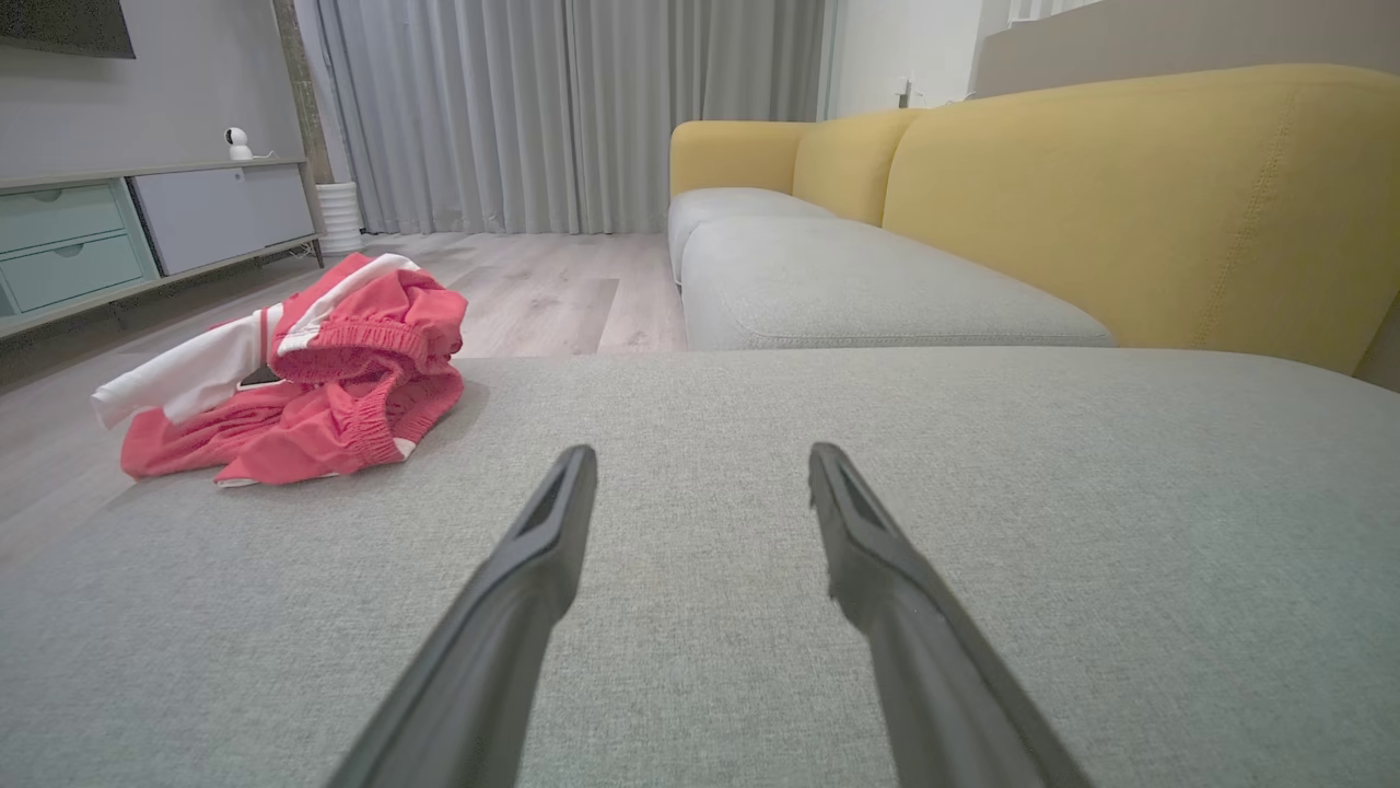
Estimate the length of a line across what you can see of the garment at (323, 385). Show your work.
True size: about 21.8 cm
Endpoints: (156, 474), (464, 311)
Size in the image = sqrt((464 - 156)^2 + (474 - 311)^2) = 348 px
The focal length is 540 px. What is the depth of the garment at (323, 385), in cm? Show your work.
Depth = focal length * true size / size in the image = 540 * 21.8 / 348 = 33.8 cm
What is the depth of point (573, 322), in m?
1.828
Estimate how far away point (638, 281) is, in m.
2.383
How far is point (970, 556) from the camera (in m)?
0.243
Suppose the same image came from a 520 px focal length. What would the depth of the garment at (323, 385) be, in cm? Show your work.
Depth = focal length * true size / size in the image = 520 * 21.8 / 348 = 32.6 cm
